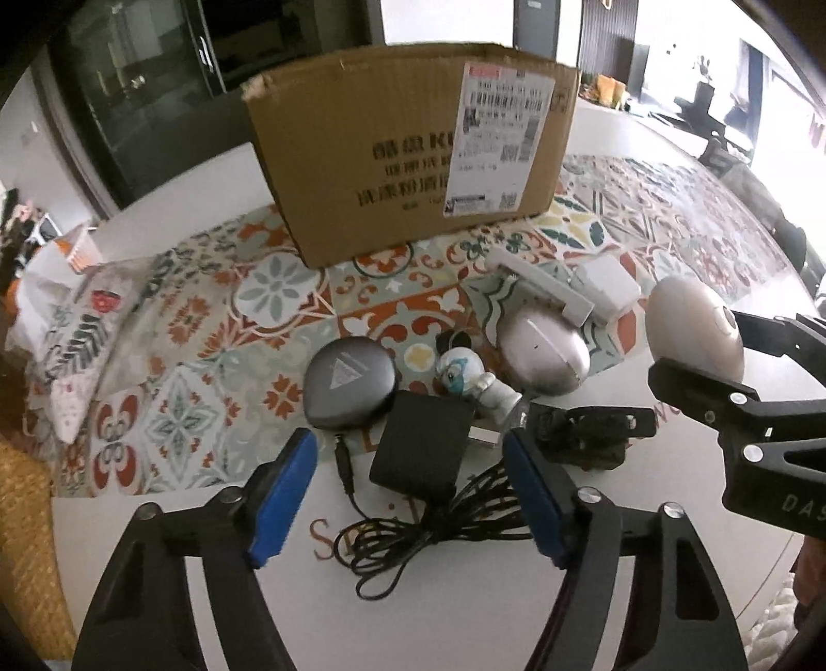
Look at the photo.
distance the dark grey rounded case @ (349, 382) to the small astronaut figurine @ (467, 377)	0.064 meters
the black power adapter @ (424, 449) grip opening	0.041 meters
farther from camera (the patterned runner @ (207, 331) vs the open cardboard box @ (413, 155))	The patterned runner
